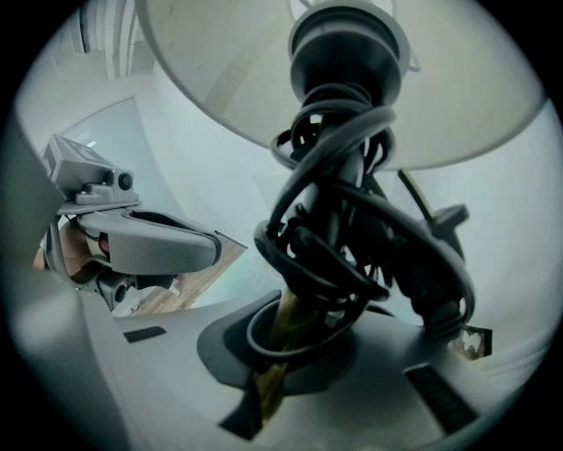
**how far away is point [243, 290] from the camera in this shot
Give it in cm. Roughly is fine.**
35

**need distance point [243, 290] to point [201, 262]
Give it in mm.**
317

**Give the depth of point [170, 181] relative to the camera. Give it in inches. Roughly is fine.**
54

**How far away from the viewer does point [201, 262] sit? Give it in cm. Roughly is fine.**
8

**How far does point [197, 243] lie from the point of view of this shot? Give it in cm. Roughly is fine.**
8

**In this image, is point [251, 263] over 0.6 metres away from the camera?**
No.

